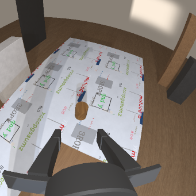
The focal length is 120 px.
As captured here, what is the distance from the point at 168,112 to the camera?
175.5 cm

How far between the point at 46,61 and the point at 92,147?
1.806ft

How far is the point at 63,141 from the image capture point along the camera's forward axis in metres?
0.396

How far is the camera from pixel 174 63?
1.747m

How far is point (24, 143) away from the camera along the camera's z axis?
352 mm

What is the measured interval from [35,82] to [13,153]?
1.173 feet

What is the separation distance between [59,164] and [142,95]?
1.668ft

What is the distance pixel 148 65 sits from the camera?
249.9 centimetres

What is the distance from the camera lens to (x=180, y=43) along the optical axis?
4.804 ft

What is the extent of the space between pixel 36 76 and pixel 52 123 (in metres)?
0.290

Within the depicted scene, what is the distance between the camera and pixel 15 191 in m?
0.240

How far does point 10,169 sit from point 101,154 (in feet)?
1.077

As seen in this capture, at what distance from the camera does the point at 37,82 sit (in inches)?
21.18

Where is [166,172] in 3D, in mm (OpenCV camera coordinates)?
(919, 911, 1166)

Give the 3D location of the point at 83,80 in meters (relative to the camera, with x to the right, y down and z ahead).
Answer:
(-0.075, -0.090, 0.602)

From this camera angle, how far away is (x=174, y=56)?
1655 mm

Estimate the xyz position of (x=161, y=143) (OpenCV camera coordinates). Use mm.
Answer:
(886, 600, 1403)
